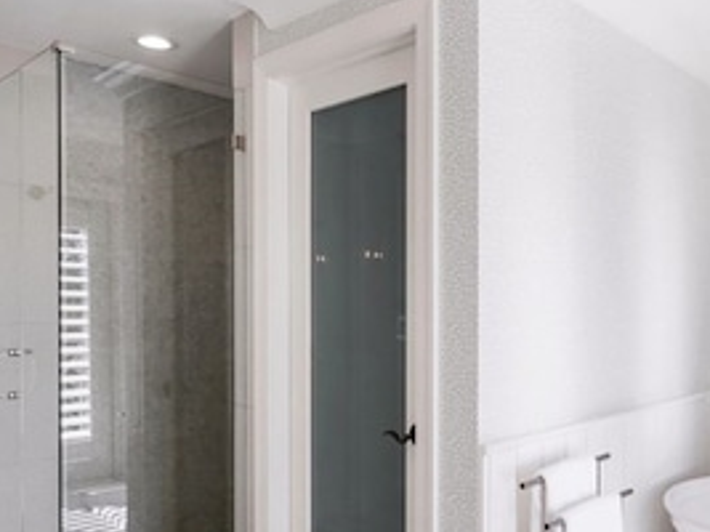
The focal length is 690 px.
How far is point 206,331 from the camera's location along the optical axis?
130 inches

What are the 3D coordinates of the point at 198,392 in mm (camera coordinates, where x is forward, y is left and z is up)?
(3344, 672, -593)

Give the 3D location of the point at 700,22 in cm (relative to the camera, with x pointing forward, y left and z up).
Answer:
(268, -143, 100)

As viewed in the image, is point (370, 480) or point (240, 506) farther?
point (240, 506)

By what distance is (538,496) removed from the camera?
1.94 m

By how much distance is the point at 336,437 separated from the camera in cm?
259

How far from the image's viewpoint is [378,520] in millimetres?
2396

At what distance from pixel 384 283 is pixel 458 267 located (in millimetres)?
469

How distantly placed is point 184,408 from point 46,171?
1169 mm

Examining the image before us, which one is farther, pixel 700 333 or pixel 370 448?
pixel 700 333

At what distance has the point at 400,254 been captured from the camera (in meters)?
2.37

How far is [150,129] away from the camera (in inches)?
127

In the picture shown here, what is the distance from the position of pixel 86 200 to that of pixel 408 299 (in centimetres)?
146

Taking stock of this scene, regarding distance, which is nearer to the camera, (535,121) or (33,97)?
(535,121)

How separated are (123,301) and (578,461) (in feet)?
6.91

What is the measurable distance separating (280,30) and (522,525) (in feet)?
6.41

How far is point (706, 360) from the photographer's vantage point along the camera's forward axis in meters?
2.94

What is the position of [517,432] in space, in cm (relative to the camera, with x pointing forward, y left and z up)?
(200, -50, -51)

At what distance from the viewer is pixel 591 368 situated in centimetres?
230

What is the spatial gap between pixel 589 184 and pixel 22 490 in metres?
2.52

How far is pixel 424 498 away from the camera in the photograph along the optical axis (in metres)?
2.06
